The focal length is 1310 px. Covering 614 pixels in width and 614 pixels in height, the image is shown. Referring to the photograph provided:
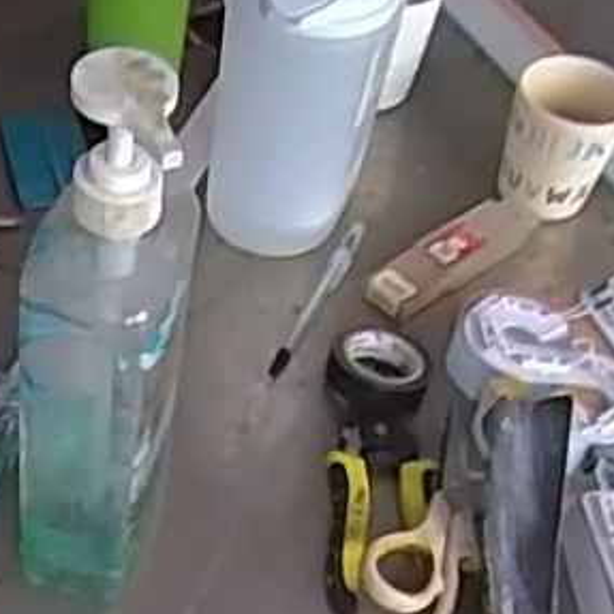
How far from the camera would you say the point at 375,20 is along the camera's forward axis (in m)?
0.752

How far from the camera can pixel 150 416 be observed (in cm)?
57.8

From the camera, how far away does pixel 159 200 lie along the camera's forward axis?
1.708 ft

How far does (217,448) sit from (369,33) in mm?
247

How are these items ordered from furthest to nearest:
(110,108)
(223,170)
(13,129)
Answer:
(13,129) → (223,170) → (110,108)

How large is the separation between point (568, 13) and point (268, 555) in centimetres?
62.7

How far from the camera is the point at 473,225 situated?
2.904 feet

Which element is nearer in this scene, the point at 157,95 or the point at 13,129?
the point at 157,95

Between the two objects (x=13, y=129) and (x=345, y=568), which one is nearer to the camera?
(x=345, y=568)

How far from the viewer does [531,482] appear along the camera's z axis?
698 millimetres

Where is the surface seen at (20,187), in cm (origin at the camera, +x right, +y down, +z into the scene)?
(-18.7, -7.9, 85.2)

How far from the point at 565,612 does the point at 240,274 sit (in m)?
0.311

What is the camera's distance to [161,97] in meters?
0.485

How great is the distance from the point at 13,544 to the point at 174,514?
93 millimetres

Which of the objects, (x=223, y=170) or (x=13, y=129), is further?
(x=13, y=129)

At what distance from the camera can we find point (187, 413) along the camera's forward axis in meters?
0.767

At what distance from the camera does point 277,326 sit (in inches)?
32.16

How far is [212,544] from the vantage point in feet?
2.305

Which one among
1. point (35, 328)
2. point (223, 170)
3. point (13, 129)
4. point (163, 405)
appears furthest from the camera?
point (13, 129)

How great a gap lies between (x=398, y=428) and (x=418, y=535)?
89mm

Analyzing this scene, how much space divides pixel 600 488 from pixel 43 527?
0.293 m

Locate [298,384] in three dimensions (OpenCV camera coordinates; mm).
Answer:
(-5, 46, 791)

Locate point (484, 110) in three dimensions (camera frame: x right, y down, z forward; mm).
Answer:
(136, -152, 1060)
